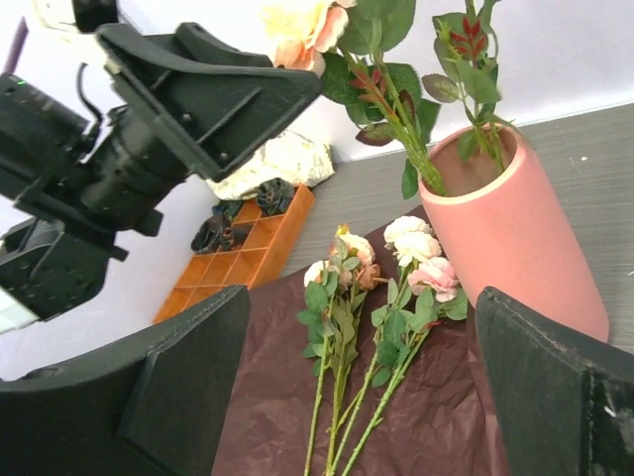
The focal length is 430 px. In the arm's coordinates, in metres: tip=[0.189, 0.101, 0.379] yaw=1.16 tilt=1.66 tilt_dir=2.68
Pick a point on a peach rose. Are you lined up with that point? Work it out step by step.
Peach rose: pixel (435, 275)
Going straight down, the gripper lands: below the image
Offset right in the image ≈ -0.073 m
Offset up in the image ≈ 0.278 m
Image right, in the arm's axes = (cos(yaw), sin(yaw)) = (cos(1.16), sin(1.16)) = (0.399, 0.917)
Image up, in the arm's axes = (-sin(yaw), cos(yaw)) = (-0.917, 0.399)
Move = offset right × image right + offset up × image up = -0.073 × (0.399, 0.917) + 0.278 × (-0.917, 0.399) = (-0.284, 0.044) m
New position = tip + move = (0.189, 0.101) + (-0.284, 0.044) = (-0.095, 0.145) m
Length of the move = √((-0.284)² + 0.044²) = 0.287 m
Lined up (within 0.02 m)? 0.287 ≥ 0.02, so no
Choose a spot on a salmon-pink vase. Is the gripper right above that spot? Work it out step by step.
Salmon-pink vase: pixel (499, 222)
Going straight down, the gripper lands: below the image
Offset right in the image ≈ 0.041 m
Offset up in the image ≈ 0.133 m
Image right, in the arm's axes = (cos(yaw), sin(yaw)) = (cos(1.16), sin(1.16)) = (0.399, 0.917)
Image up, in the arm's axes = (-sin(yaw), cos(yaw)) = (-0.917, 0.399)
Move = offset right × image right + offset up × image up = 0.041 × (0.399, 0.917) + 0.133 × (-0.917, 0.399) = (-0.106, 0.091) m
New position = tip + move = (0.189, 0.101) + (-0.106, 0.091) = (0.083, 0.192) m
Length of the move = √((-0.106)² + 0.091²) = 0.140 m
Lined up (within 0.02 m)? 0.140 ≥ 0.02, so no
